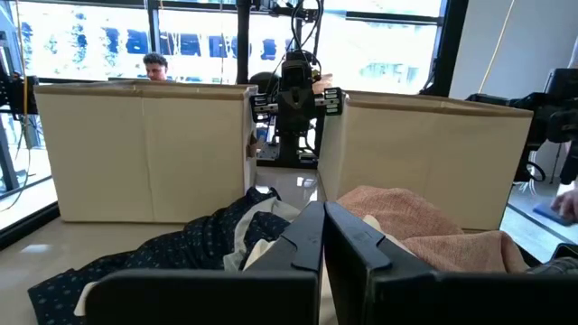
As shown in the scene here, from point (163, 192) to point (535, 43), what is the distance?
3475 mm

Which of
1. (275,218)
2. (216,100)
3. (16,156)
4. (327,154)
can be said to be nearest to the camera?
(275,218)

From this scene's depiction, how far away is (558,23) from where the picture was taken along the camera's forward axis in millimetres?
2577

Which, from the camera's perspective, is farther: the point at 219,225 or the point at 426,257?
the point at 219,225

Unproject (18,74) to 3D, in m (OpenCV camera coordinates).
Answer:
(-1.732, -0.577, 1.837)

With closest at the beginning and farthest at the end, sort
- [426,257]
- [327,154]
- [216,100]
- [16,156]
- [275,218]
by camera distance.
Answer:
1. [426,257]
2. [275,218]
3. [216,100]
4. [327,154]
5. [16,156]

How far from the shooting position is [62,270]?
1.174 ft

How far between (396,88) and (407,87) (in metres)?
0.117

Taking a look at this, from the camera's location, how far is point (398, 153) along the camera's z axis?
17.50 inches

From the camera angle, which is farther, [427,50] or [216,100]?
[427,50]

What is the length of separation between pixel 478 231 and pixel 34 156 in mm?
3626

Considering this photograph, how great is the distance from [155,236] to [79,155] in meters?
0.164

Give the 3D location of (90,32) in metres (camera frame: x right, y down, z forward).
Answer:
(-2.015, -1.330, 2.901)

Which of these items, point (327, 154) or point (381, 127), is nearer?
point (381, 127)

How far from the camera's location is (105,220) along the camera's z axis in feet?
1.553

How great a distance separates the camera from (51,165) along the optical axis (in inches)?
17.17

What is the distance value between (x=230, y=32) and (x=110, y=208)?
283.4 centimetres

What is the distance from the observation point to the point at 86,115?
40.8cm

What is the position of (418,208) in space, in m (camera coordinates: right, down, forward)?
(0.123, 0.042, 0.281)

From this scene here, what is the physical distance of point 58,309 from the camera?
0.287 m

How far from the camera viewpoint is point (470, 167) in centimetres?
45.2

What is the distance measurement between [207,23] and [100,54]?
45.44 inches

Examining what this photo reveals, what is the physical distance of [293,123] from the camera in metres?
0.554
